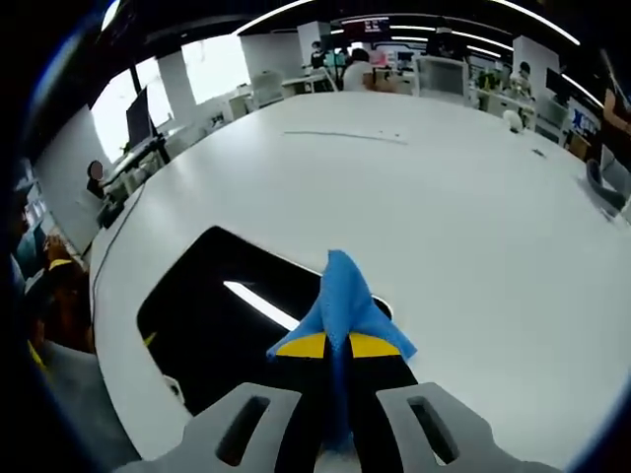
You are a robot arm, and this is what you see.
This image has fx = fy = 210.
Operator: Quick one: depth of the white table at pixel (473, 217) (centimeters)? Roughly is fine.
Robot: Maybe 19 centimeters.
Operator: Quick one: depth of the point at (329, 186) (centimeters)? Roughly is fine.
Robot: Maybe 25 centimeters.
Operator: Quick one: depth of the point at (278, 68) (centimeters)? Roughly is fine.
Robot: Maybe 411 centimeters.
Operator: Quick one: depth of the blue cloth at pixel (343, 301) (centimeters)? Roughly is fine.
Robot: Maybe 12 centimeters.
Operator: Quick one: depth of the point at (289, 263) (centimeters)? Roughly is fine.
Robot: Maybe 17 centimeters.
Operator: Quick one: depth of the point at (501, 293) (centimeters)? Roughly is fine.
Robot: Maybe 13 centimeters.
